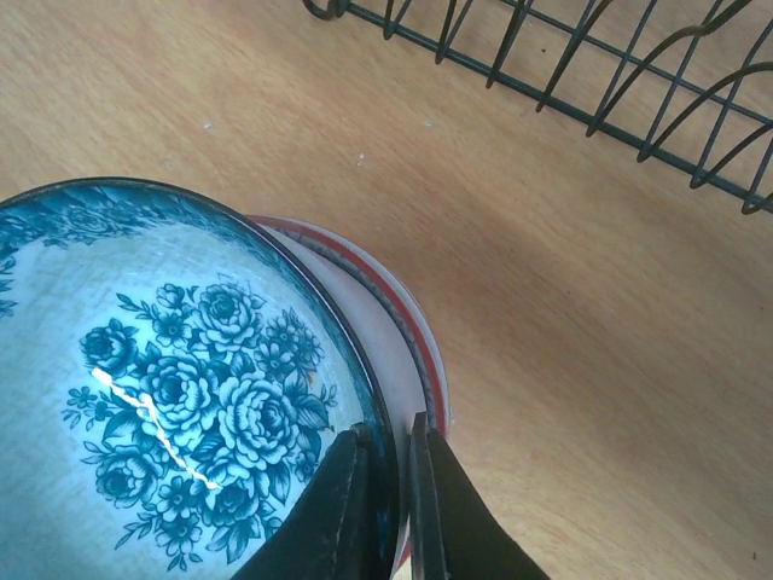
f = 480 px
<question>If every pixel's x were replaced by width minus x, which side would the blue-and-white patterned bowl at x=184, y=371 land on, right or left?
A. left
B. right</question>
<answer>B</answer>
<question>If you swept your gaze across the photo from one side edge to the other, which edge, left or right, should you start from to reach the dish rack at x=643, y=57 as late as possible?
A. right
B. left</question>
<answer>B</answer>
